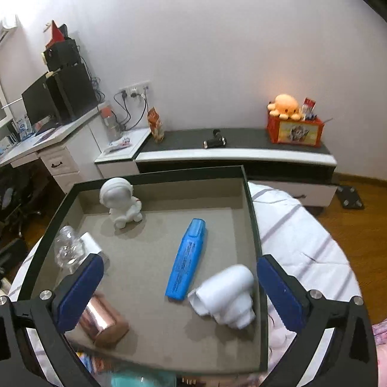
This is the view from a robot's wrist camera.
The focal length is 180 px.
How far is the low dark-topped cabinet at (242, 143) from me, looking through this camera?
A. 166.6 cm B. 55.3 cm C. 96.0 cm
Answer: C
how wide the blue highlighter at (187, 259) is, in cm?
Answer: 2.7 cm
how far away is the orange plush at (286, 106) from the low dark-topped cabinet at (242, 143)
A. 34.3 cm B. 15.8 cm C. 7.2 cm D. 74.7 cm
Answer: A
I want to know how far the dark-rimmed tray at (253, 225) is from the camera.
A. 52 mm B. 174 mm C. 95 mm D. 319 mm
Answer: B
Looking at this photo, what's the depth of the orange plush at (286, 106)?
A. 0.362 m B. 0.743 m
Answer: B
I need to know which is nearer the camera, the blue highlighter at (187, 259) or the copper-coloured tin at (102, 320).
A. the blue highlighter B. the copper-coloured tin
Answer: B
